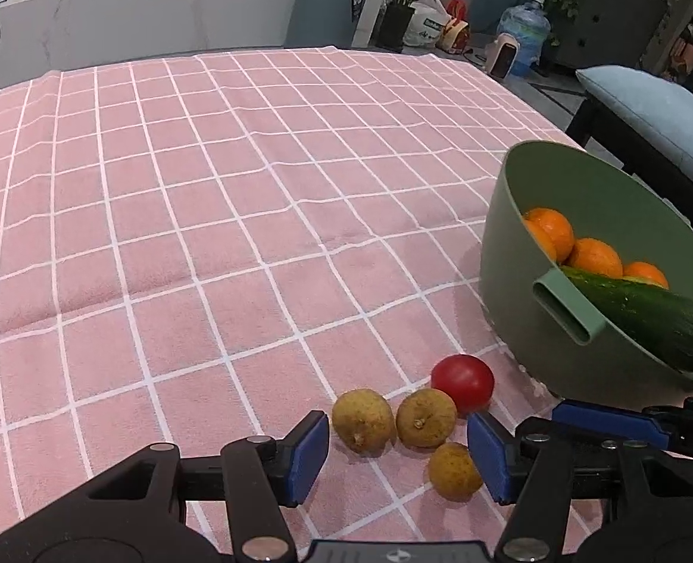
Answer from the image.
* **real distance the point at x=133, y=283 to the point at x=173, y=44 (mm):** 1503
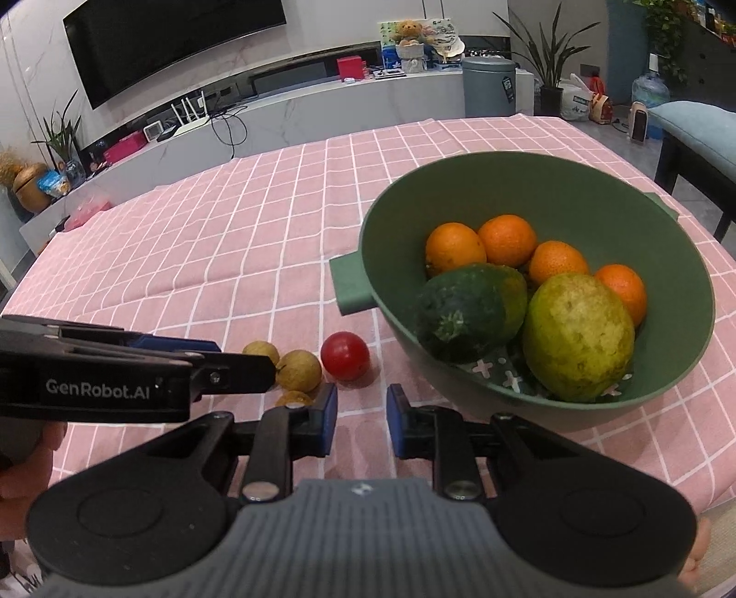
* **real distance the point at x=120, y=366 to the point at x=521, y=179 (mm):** 252
